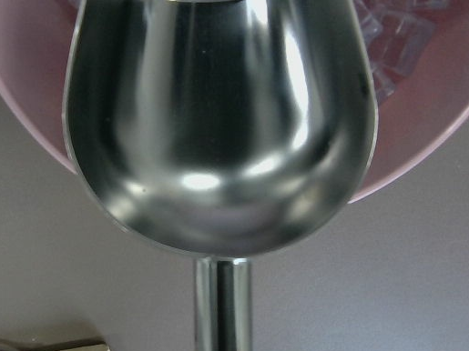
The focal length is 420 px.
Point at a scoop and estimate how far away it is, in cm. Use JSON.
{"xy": [219, 112], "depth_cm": 14.9}
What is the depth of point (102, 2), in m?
0.14
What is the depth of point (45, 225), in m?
0.30
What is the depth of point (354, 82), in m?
0.14
